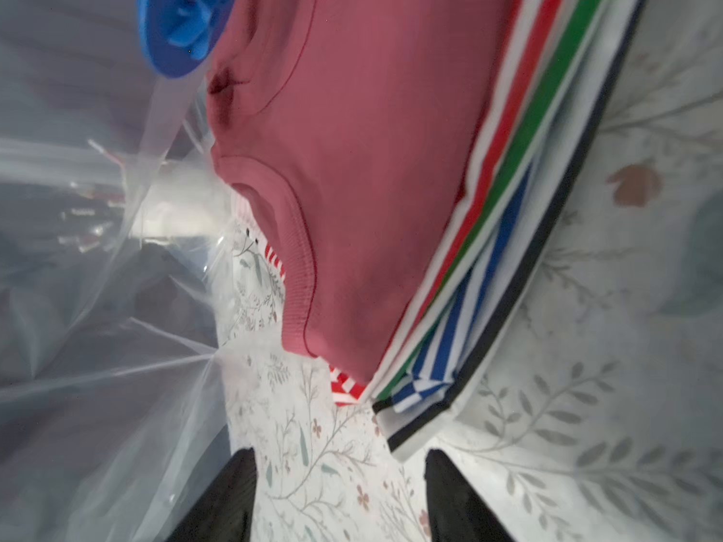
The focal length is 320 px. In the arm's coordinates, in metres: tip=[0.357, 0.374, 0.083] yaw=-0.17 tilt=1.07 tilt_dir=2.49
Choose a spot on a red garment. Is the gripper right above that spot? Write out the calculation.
Red garment: at (349, 89)
Going straight down, the gripper lands at: (486, 416)
Gap right in the picture ≈ -0.042 m
Gap up in the picture ≈ 0.127 m
Picture right, in the arm's axes = (cos(yaw), sin(yaw)) = (cos(-0.17), sin(-0.17)) = (0.986, -0.169)
Picture up, in the arm's axes = (-sin(yaw), cos(yaw)) = (0.169, 0.986)
Move = gap right × picture right + gap up × picture up = -0.042 × (0.986, -0.169) + 0.127 × (0.169, 0.986) = (-0.020, 0.132) m
Target = tip + move = (0.357, 0.374) + (-0.020, 0.132) = (0.337, 0.506) m
Length of the move = √((-0.020)² + 0.132²) = 0.134 m
Lined up (within 0.02 m)? 0.134 ≥ 0.02, so no
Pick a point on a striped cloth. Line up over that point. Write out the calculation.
Striped cloth: at (435, 364)
Going straight down, the gripper lands at: (486, 416)
Gap right in the picture ≈ -0.009 m
Gap up in the picture ≈ 0.021 m
Picture right, in the arm's axes = (cos(yaw), sin(yaw)) = (cos(-0.17), sin(-0.17)) = (0.986, -0.169)
Picture up, in the arm's axes = (-sin(yaw), cos(yaw)) = (0.169, 0.986)
Move = gap right × picture right + gap up × picture up = -0.009 × (0.986, -0.169) + 0.021 × (0.169, 0.986) = (-0.005, 0.022) m
Target = tip + move = (0.357, 0.374) + (-0.005, 0.022) = (0.352, 0.396) m
Length of the move = √((-0.005)² + 0.022²) = 0.023 m
Lined up before the move (within 0.02 m)? 0.023 ≥ 0.02, so no
